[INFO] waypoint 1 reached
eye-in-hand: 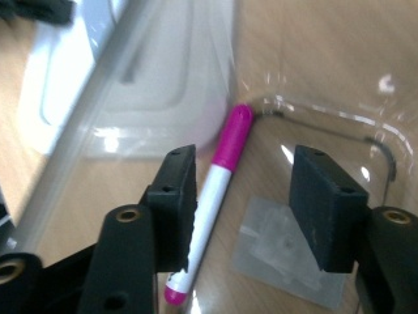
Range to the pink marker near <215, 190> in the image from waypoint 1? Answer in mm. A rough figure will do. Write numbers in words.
One hundred eighty-three millimetres
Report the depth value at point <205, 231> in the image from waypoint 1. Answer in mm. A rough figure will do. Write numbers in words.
One hundred eighty-one millimetres
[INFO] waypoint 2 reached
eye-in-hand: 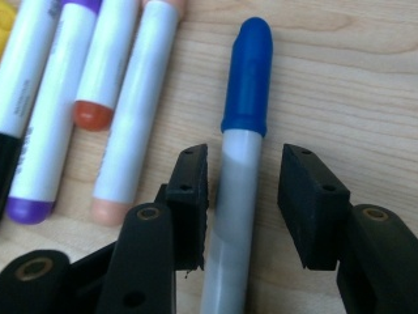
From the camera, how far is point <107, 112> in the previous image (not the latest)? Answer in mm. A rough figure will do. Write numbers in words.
Two hundred twenty-one millimetres
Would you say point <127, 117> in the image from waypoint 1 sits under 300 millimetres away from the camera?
Yes
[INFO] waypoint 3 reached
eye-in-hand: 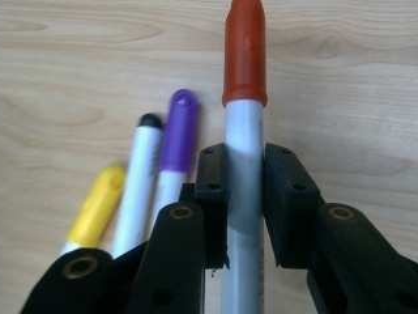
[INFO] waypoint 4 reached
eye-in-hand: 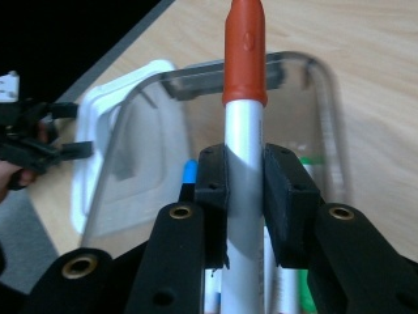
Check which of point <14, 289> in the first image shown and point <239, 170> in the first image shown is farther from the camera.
Point <239, 170> in the first image shown
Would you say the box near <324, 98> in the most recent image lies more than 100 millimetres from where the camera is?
Yes
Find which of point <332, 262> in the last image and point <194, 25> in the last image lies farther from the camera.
Point <194, 25> in the last image
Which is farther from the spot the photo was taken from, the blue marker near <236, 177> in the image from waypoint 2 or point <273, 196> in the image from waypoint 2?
Point <273, 196> in the image from waypoint 2
